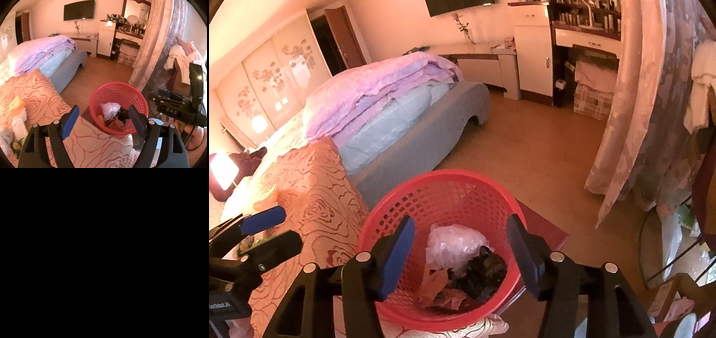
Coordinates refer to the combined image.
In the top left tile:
**Checking: how far is the basket at (134, 90) from my camera right now? (Unit: meters) No need to be exact. Format: JSON**
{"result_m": 0.30}

**Which is farther away in this picture, the rose-patterned bedspread at (39, 98) or the spot at pixel (136, 52)? Format: JSON**
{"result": "spot at pixel (136, 52)"}

**Give me the depth of the spot at pixel (105, 17). (Unit: meters) No need to be exact. Format: JSON**
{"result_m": 1.25}

**Could you estimate how far the spot at pixel (66, 95) is from the camera? (Unit: meters) No need to be exact. Format: JSON**
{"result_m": 0.88}

**Would you say the spot at pixel (58, 82) sits under 1m away from the camera? Format: JSON**
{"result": true}

**What is the distance between the basket at (134, 90) and the rose-patterned bedspread at (39, 98), measured point to point? (Unit: meters) No need to be exact. Format: JSON**
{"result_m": 0.34}

**What margin of depth does the spot at pixel (134, 29) have over the spot at pixel (154, 96)? (Unit: meters) No need to be exact. Format: JSON**
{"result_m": 1.02}

